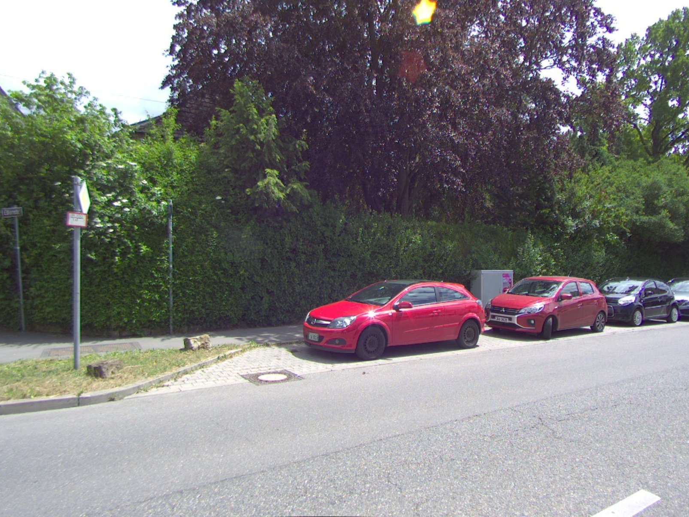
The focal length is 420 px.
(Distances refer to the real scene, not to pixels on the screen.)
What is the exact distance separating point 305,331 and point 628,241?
67.7ft

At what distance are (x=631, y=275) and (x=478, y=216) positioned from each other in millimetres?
8764

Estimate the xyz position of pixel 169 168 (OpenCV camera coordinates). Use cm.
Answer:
(-441, -217, 1049)

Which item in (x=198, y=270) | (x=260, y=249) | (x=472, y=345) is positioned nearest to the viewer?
(x=472, y=345)

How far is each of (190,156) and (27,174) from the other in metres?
4.15

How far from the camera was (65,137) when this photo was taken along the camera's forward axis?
897cm

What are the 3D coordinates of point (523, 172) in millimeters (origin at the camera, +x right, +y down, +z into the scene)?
(7298, -3396, 17703)

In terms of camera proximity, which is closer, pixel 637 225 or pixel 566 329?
pixel 566 329

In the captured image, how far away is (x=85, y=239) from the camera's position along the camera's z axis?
29.9 feet

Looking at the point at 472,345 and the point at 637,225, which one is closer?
the point at 472,345

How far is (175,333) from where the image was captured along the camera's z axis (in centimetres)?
968

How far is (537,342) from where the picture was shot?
32.1ft

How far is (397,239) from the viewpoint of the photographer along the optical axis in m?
13.8

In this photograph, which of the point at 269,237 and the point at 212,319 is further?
the point at 269,237

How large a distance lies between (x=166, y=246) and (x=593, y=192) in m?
17.9

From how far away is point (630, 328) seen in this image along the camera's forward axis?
12053 mm

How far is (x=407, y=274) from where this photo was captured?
13.9 metres

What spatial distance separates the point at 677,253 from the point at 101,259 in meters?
27.9

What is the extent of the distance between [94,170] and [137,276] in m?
2.55

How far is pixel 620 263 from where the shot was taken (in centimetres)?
2093

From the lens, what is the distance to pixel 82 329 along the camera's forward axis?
9.42 m

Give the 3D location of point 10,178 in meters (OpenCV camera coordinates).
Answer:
(-8.14, -1.87, 10.00)

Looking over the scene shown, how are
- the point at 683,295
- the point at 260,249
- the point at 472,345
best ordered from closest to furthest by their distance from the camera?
1. the point at 472,345
2. the point at 260,249
3. the point at 683,295
